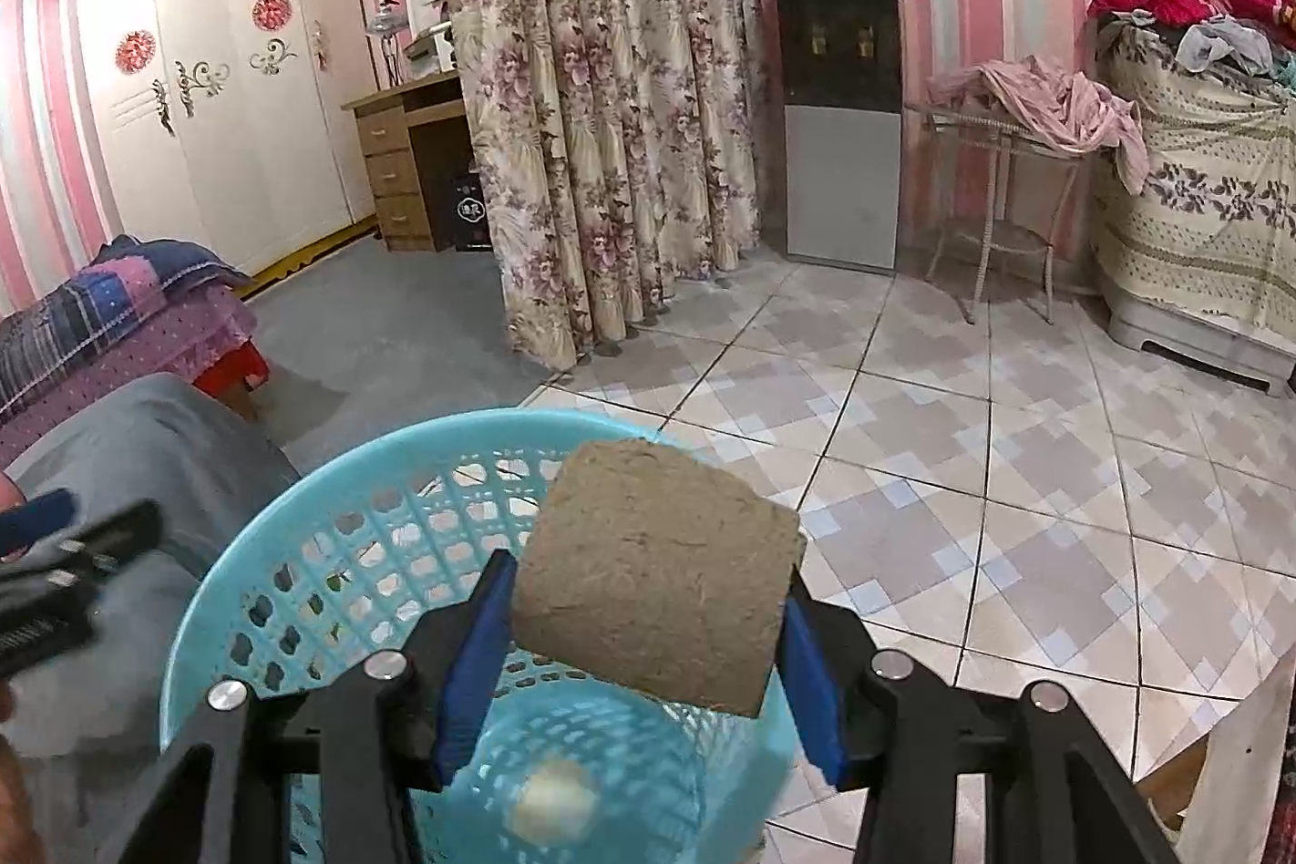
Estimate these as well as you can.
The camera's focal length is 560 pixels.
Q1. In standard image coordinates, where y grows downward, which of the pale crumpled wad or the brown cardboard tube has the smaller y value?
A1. the brown cardboard tube

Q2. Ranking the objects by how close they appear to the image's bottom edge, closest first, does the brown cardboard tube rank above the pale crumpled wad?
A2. no

